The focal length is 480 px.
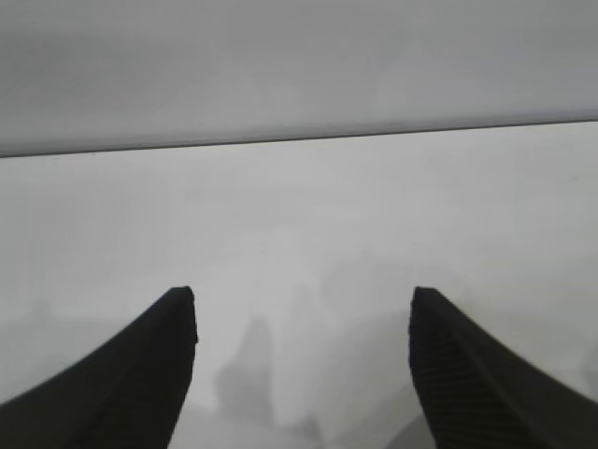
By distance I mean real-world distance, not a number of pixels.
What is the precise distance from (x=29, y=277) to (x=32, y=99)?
0.092 m

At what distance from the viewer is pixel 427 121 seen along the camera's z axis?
36.2 cm

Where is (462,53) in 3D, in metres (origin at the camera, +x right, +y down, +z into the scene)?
(0.099, -0.100, 0.306)

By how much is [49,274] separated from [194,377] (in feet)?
0.298

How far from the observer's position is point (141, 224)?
0.892 feet

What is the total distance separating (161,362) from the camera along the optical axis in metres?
0.096

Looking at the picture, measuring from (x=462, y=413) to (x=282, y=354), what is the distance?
0.183m

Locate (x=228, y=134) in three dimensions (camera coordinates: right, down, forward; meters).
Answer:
(-0.050, -0.051, 0.316)

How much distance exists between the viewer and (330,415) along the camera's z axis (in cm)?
25.9

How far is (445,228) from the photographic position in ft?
1.078

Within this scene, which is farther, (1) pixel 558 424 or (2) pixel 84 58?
(2) pixel 84 58

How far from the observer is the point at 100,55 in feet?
0.795

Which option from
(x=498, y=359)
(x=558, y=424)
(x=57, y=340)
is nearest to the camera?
(x=558, y=424)

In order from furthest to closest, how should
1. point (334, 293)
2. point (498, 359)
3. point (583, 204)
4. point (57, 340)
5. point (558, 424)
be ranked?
point (583, 204), point (334, 293), point (57, 340), point (498, 359), point (558, 424)

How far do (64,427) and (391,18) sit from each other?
0.255 meters

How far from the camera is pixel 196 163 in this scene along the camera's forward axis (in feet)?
0.974

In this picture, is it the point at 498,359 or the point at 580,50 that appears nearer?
the point at 498,359

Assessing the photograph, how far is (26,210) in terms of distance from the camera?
0.845ft

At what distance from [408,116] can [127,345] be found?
0.979 feet

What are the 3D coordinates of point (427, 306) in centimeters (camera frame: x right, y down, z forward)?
(2.8, 2.1, 10.9)

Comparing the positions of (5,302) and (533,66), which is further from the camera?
(533,66)

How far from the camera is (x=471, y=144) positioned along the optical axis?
1.201 ft

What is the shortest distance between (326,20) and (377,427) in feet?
0.722
